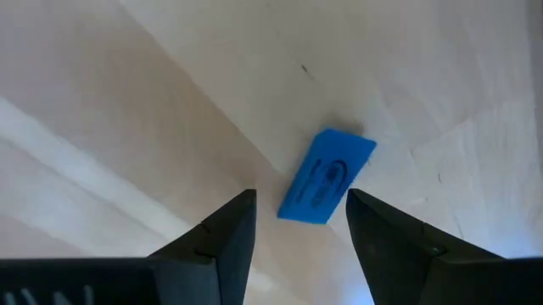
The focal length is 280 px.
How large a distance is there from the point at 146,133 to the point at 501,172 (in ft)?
0.490

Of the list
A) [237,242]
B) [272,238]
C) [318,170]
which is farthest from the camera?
[272,238]

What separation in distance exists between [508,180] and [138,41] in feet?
0.526

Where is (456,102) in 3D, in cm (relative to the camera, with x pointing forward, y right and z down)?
(9.8, 6.5, -1.9)

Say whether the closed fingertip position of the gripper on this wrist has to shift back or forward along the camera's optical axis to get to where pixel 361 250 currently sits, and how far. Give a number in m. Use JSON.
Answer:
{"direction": "back", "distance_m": 0.021}

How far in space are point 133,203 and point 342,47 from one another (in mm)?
96

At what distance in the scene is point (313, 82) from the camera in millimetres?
87

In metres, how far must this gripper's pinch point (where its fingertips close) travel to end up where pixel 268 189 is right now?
0.014

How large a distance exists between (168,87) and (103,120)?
24 mm

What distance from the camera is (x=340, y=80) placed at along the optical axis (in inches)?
3.47

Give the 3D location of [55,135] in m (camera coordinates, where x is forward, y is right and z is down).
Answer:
(0.088, -0.071, -0.006)

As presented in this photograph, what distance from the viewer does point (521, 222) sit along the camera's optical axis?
147mm

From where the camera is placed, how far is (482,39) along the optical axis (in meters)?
0.085

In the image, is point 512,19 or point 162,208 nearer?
point 512,19

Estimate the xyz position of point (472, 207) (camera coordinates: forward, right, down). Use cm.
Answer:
(13.5, 9.8, 2.6)

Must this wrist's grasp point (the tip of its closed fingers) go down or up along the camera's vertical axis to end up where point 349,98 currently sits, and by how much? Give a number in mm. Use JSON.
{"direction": "up", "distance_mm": 38}

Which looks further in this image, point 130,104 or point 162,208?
point 162,208

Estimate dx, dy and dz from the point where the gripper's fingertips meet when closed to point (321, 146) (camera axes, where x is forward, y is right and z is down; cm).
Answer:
(-1.1, 0.7, -2.2)

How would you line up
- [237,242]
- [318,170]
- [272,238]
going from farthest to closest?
[272,238]
[318,170]
[237,242]

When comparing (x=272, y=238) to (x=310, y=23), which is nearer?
(x=310, y=23)

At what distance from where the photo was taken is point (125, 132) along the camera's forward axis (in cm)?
9.0

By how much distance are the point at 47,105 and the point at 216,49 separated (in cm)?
5.4

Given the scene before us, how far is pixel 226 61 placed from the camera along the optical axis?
8.1 centimetres

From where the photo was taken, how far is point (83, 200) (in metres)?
0.105

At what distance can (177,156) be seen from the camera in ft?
0.321

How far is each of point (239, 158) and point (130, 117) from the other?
3.9 centimetres

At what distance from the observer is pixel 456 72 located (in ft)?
0.298
